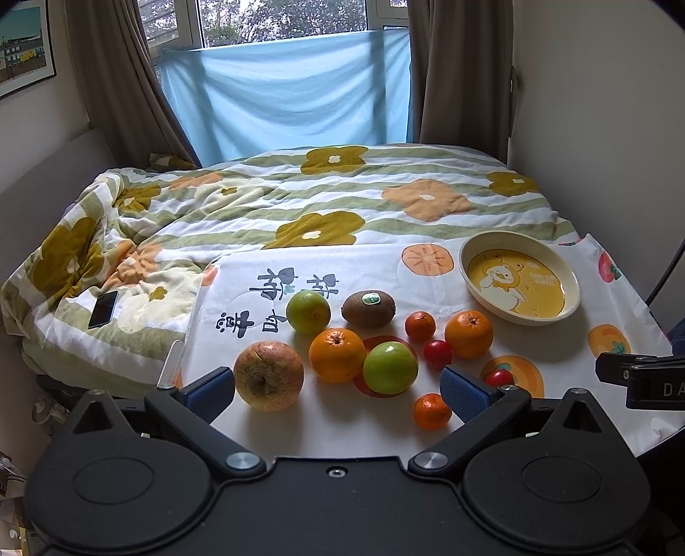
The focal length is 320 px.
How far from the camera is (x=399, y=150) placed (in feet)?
4.063

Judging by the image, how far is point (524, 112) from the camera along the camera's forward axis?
112.4 centimetres

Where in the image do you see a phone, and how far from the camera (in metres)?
[103,309], 0.717 metres

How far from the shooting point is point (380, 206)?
3.106 ft

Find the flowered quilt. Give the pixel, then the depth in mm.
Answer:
[300,201], 1034 mm

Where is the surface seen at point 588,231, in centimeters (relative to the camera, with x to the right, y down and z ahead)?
(94.1, -24.4, 89.8)

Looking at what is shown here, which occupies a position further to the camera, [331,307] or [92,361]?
[92,361]

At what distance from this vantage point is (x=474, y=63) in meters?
1.126

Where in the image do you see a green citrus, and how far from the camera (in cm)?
[308, 311], 37.0 cm

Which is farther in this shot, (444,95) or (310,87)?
(310,87)

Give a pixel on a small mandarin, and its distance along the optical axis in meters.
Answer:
(431,411), 0.279 meters

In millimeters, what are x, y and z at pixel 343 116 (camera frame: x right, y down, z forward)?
(34, -946, 1489)

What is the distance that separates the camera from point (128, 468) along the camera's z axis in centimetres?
5.0

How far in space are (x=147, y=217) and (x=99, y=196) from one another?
224 millimetres

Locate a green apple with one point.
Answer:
(390, 368)

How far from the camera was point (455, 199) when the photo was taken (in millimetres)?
974

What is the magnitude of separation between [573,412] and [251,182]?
124.1 cm

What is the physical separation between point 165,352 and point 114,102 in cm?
149.5

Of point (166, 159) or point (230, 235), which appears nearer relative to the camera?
point (230, 235)

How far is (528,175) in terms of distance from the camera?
123.4cm

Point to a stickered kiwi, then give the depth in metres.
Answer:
(368,309), 0.375 metres

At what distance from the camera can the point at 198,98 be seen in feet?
4.392

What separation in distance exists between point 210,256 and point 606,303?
937mm
